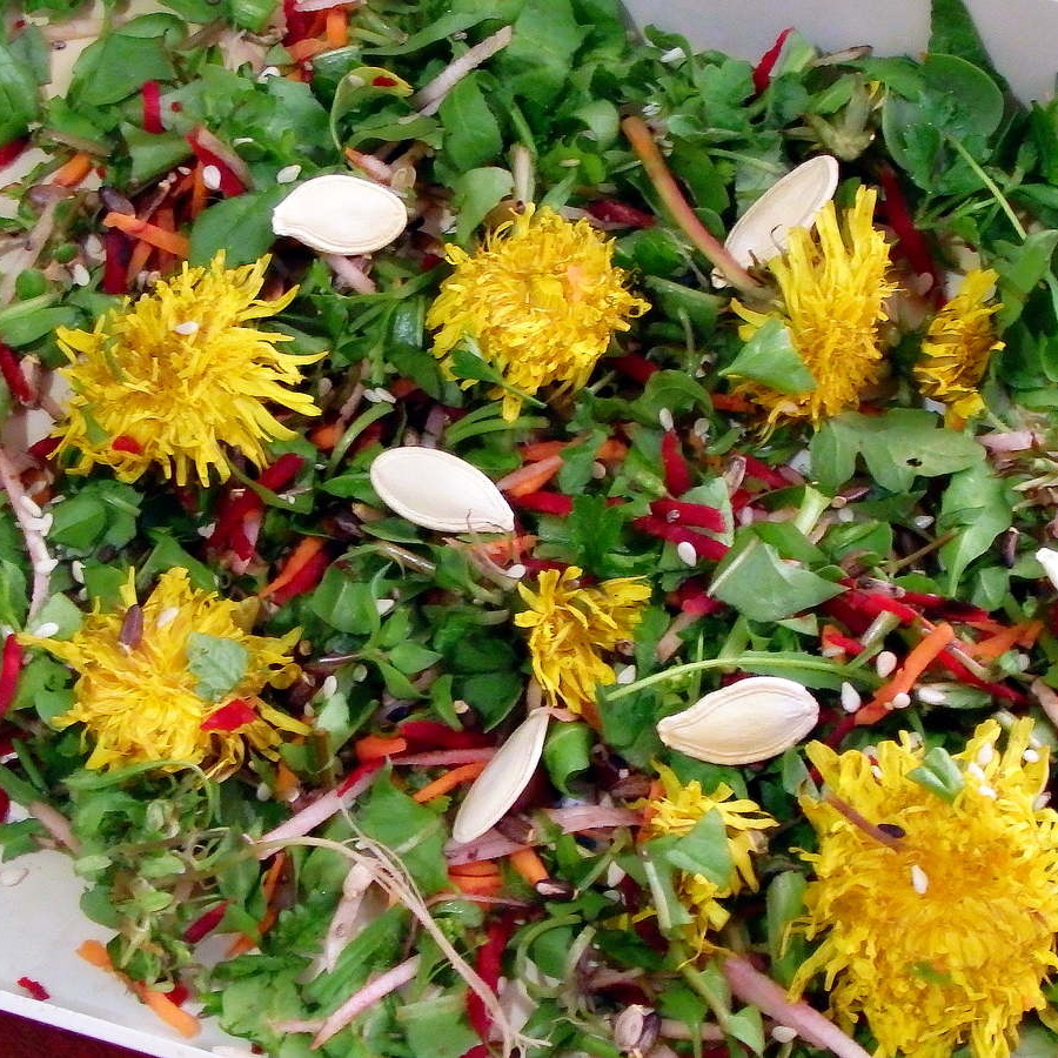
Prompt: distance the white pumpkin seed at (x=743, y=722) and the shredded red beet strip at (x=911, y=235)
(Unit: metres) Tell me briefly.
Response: Best guess: 0.065 m.

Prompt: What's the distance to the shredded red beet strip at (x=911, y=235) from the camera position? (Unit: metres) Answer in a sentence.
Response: The shredded red beet strip at (x=911, y=235) sits about 0.215 m away.

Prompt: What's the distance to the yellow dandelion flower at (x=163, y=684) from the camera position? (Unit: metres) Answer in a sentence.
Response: The camera is 0.200 m from the yellow dandelion flower at (x=163, y=684).

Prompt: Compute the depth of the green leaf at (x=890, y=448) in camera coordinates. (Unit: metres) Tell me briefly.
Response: 0.206 m.

